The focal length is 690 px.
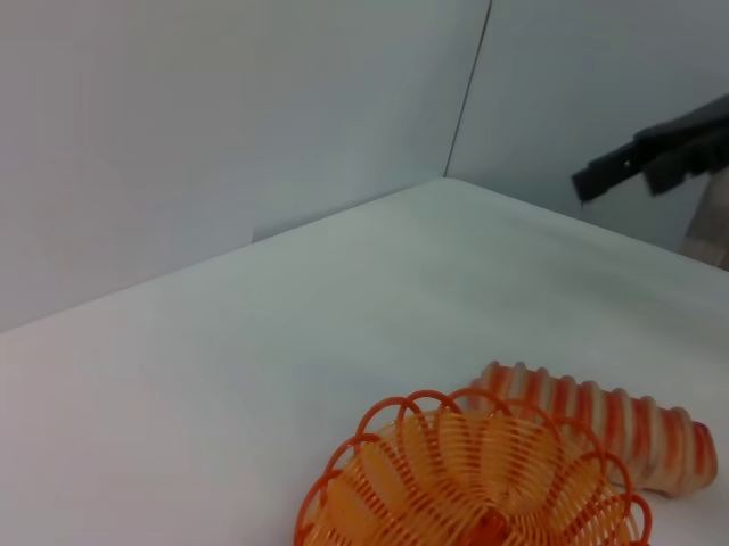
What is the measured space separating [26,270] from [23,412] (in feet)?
0.318

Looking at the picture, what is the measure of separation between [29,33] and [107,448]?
21.8cm

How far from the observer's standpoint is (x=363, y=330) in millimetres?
502

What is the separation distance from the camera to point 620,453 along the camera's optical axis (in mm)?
381

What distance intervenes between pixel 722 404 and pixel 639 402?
0.126 meters

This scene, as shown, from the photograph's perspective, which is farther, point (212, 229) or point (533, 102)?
point (533, 102)

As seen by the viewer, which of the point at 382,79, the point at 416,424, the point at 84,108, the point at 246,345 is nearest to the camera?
the point at 416,424

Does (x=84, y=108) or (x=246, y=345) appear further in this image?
(x=246, y=345)

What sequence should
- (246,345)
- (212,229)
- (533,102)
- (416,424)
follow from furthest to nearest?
(533,102)
(212,229)
(246,345)
(416,424)

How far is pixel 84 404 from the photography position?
1.246 ft

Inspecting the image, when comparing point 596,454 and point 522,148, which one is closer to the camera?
point 596,454

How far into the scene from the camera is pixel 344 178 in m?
0.685

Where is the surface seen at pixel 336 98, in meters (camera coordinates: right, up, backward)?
(-0.018, 0.159, -0.618)

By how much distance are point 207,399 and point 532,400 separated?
7.29 inches

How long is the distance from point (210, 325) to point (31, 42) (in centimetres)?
20.2

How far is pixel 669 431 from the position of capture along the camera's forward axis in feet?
1.277

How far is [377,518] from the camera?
32.3cm

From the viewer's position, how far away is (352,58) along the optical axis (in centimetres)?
61.4

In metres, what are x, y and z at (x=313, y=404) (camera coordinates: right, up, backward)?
(-0.026, -0.077, -0.414)

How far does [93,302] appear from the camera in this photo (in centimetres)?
47.5

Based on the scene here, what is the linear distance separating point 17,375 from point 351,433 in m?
0.189

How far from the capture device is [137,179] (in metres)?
0.463

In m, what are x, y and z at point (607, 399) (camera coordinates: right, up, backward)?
(0.147, -0.072, -0.409)
